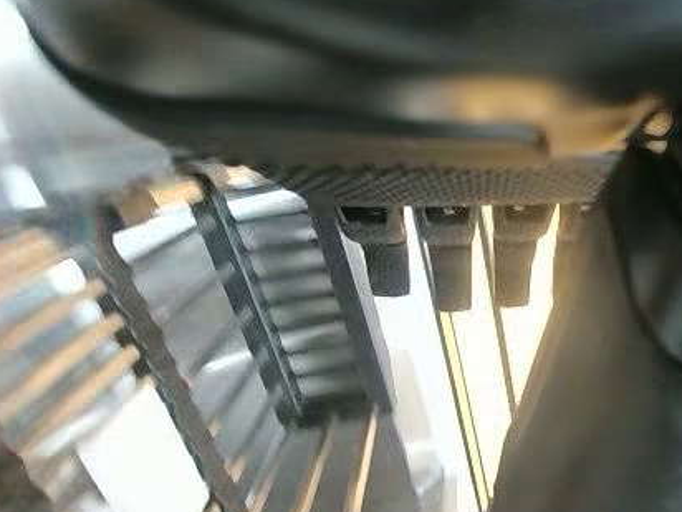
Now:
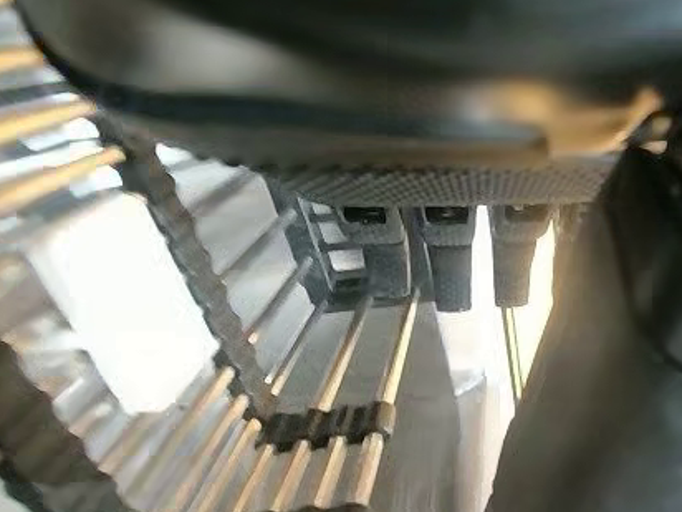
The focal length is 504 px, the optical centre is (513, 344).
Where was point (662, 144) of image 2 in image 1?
on the gripper
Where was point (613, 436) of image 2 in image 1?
on the gripper
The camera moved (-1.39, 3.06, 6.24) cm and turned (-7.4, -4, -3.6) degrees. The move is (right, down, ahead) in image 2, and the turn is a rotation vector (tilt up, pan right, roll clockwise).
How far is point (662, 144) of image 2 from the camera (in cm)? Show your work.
Match in image 1: it moves with the camera, so can't triangulate
Depth ≈ 5.7 cm
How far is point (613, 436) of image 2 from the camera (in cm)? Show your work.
Match in image 1: it moves with the camera, so can't triangulate
Depth ≈ 5.2 cm
